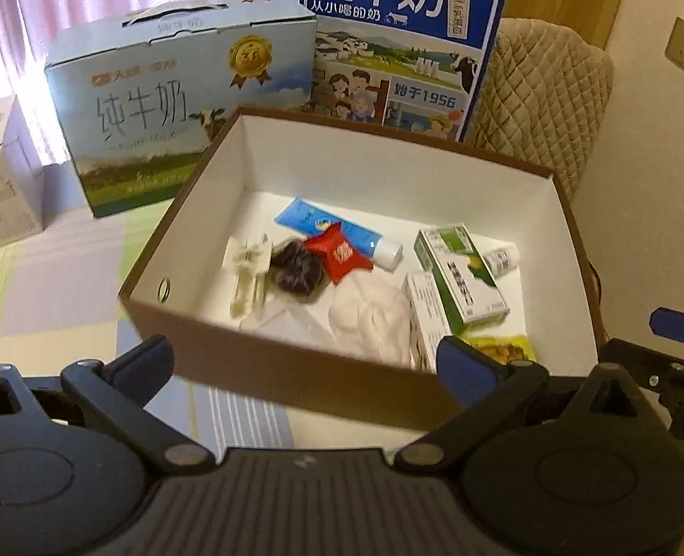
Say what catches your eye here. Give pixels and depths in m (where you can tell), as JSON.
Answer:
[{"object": "tablecloth", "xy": [19, 298], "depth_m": 0.332}, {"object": "red packet", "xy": [341, 254], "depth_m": 0.387}, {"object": "pale cloth", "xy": [371, 322], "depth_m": 0.327}, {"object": "dark hair tie", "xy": [298, 270]}, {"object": "blue tube", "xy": [317, 222]}, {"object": "cream clip", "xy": [249, 270], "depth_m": 0.350}]

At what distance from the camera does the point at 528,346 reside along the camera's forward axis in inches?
14.60

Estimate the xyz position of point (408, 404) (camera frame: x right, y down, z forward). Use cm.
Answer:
(4.7, 8.8, 26.9)

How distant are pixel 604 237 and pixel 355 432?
2.605ft

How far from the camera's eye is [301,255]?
0.373 meters

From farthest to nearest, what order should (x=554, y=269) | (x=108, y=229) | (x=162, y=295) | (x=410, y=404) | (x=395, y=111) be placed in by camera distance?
1. (x=395, y=111)
2. (x=108, y=229)
3. (x=554, y=269)
4. (x=162, y=295)
5. (x=410, y=404)

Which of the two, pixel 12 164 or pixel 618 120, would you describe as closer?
pixel 12 164

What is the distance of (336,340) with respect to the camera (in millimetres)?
355

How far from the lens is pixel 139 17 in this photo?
32.2cm

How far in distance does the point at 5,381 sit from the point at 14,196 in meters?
0.399

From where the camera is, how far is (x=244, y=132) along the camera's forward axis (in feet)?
1.305

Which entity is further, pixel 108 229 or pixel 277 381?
pixel 108 229

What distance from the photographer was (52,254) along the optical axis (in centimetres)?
37.2

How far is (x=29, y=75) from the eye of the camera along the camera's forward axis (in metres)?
0.890

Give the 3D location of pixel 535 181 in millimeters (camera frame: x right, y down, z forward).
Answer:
(208, -98, 386)

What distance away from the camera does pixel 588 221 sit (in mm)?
832

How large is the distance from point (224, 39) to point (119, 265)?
0.254 meters

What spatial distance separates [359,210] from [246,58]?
21.3 cm
